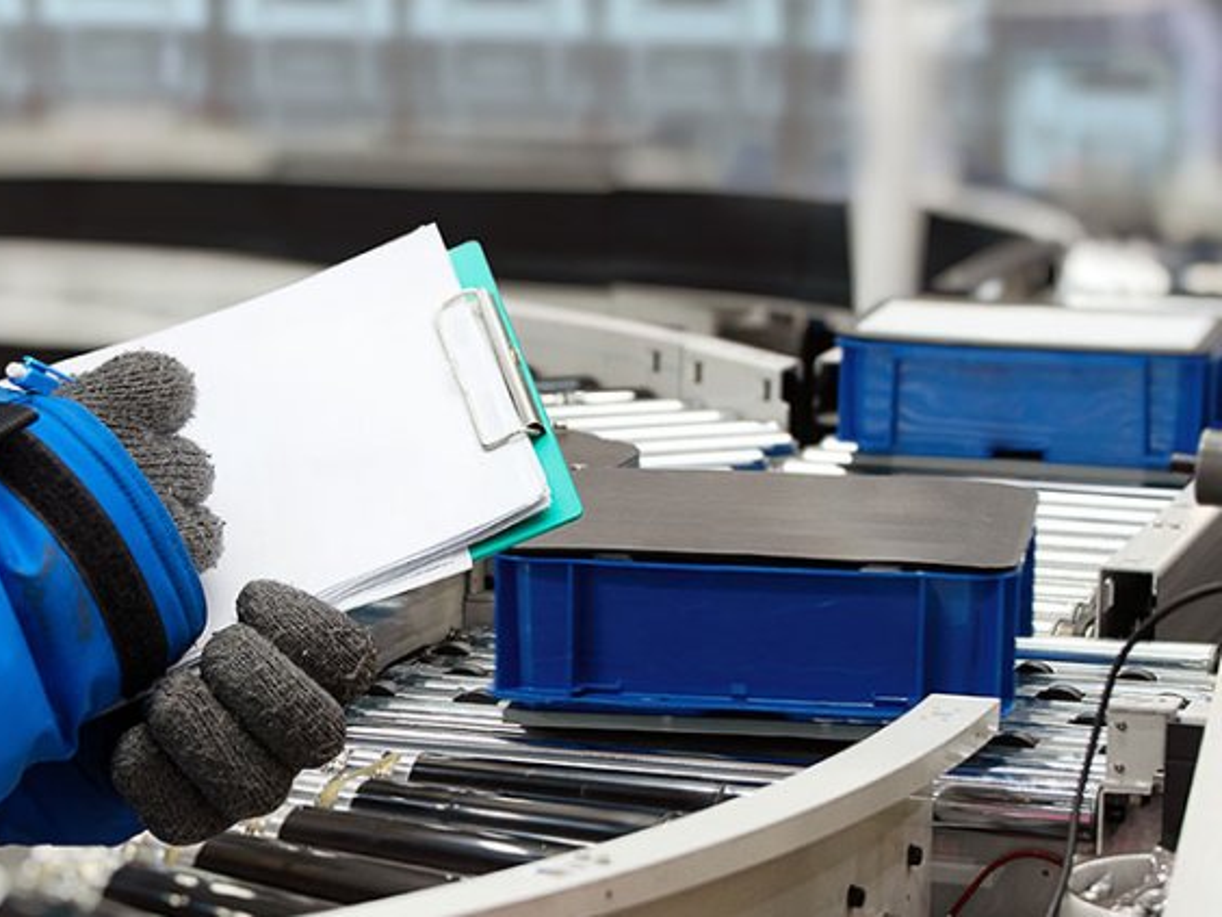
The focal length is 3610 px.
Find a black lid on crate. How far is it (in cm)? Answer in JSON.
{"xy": [798, 521], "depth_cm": 284.1}
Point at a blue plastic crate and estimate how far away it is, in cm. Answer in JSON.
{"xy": [750, 638], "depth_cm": 275.4}
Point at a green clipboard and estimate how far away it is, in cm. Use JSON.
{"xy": [542, 443], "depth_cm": 229.1}
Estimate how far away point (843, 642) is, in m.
2.735
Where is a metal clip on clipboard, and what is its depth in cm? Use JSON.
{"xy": [486, 369], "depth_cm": 232.4}
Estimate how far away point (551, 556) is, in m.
2.771
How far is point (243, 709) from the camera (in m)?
2.127
